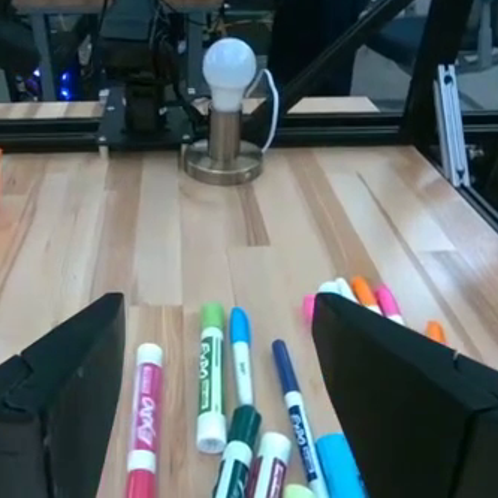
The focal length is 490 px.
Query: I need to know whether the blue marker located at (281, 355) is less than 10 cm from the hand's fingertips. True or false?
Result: False.
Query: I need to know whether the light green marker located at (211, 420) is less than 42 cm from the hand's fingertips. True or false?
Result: True.
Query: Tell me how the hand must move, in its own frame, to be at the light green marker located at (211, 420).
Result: Right by 0.9 cm, down by 15.4 cm, forward by 14.3 cm.
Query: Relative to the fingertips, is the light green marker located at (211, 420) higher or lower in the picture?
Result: Lower.
